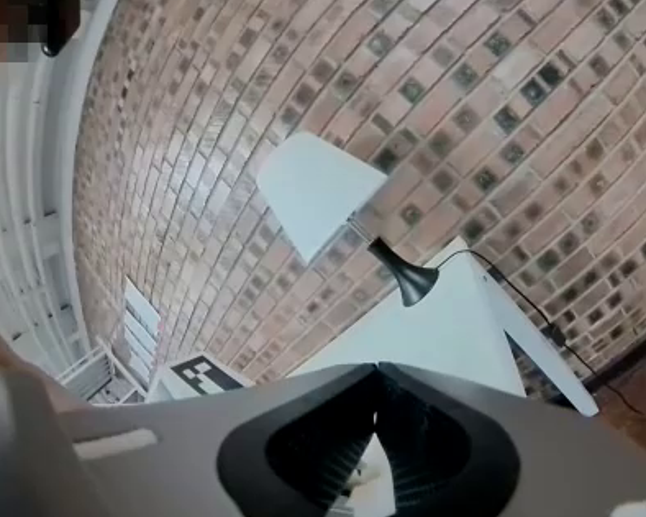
What is the distance between the camera and pixel (530, 294), in centimetres? Answer in a sentence.
Answer: The distance between the camera and pixel (530, 294) comes out to 45.7 cm.
Figure out whether pixel (354, 237) or pixel (446, 255) is nearer the camera. Answer in a sentence.
Answer: In the depth comparison of pixel (446, 255) and pixel (354, 237), the closer one is pixel (446, 255).
What's the z-distance of pixel (245, 215) from the camera, in centimetres? Answer in a sentence.
Answer: Along the camera's viewing axis, pixel (245, 215) is 69.7 cm out.
Depth reading at pixel (325, 63), in centimetres? Answer in a sentence.
Answer: Along the camera's viewing axis, pixel (325, 63) is 45.4 cm out.
I'd like the distance from the camera to pixel (412, 125). [centimetres] Answer in a sentence.
Answer: By my estimate, pixel (412, 125) is 43.6 cm from the camera.
From where this photo was taken, how far away is pixel (545, 245), in centimetres? Answer in a sentence.
Answer: Pixel (545, 245) has a depth from the camera of 40.3 cm.
Distance from pixel (412, 125) to pixel (530, 294), in centimetres? Answer in a sentence.
Answer: In the real scene, pixel (530, 294) and pixel (412, 125) are separated by 48.2 cm, point to point.
